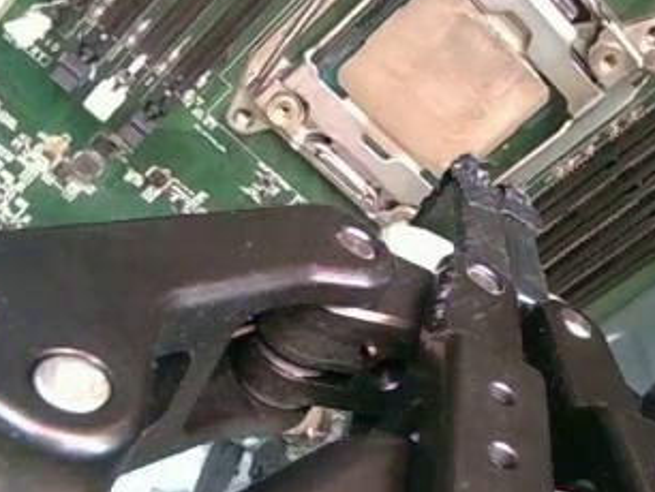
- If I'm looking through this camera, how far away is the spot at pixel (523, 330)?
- Roughly 123 mm.
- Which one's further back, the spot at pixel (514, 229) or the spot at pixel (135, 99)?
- The spot at pixel (135, 99).
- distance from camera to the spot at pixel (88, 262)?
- Roughly 86 mm.
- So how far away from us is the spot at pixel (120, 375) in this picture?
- Roughly 74 mm.
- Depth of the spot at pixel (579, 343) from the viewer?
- Roughly 117 mm.
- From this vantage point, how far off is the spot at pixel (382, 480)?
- Roughly 80 mm.
